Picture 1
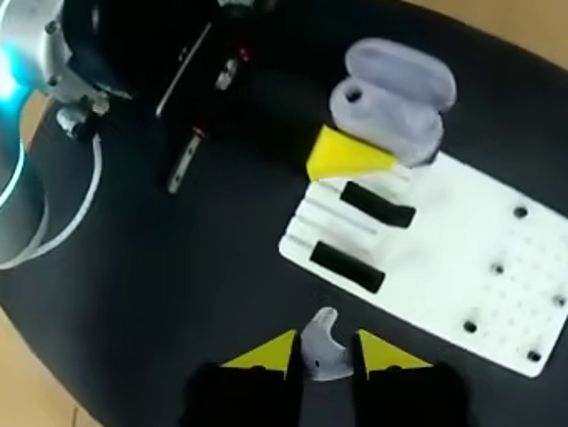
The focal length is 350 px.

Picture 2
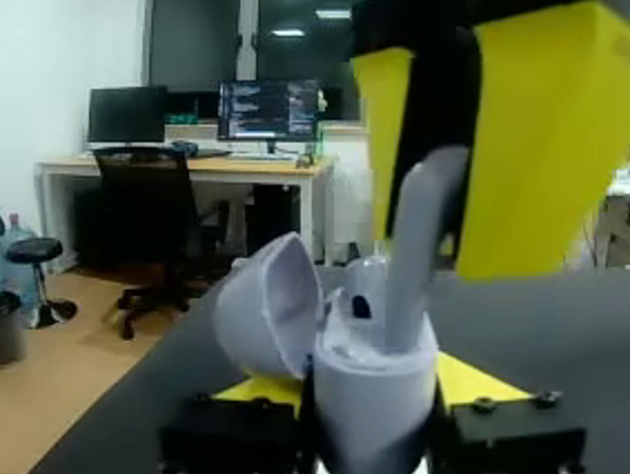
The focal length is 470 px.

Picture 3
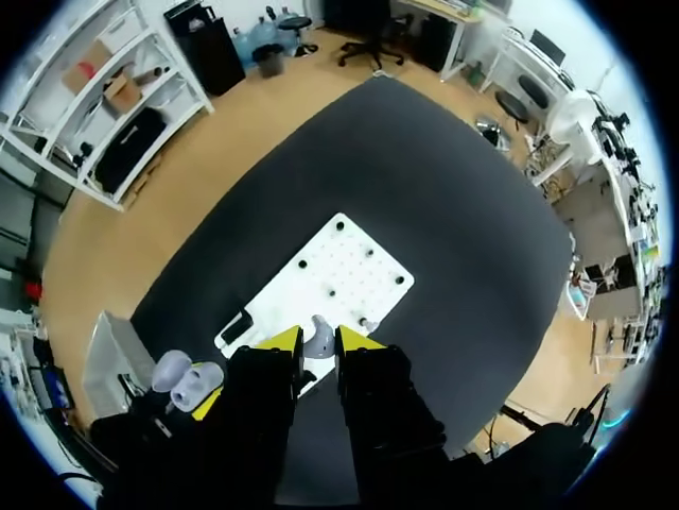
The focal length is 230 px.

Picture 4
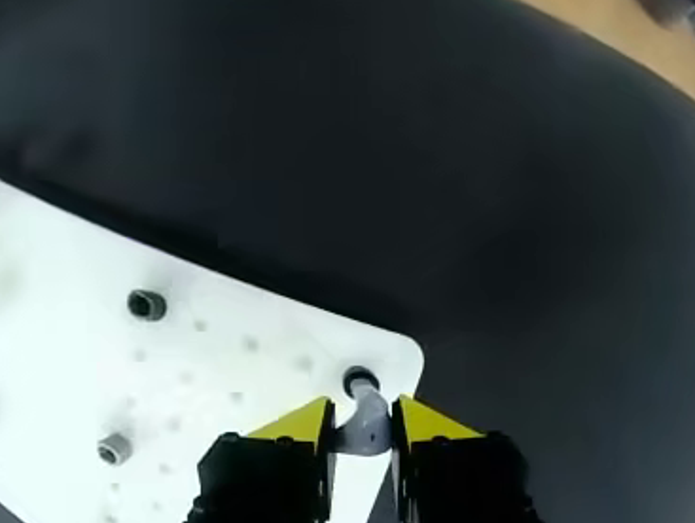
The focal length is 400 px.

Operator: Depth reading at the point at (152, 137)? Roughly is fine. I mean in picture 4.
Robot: about 0.15 meters
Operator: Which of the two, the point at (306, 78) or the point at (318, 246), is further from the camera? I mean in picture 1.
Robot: the point at (306, 78)
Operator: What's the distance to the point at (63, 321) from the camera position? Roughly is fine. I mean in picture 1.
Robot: about 0.41 meters
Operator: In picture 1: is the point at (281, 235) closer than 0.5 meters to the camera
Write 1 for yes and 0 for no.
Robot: 1
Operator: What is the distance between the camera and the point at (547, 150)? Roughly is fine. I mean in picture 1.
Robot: about 0.29 meters
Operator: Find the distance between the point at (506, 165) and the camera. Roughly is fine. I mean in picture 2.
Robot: about 0.05 meters
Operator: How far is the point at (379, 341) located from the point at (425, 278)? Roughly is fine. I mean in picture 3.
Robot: about 0.12 meters
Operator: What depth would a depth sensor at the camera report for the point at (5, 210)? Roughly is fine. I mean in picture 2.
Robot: about 2.20 meters
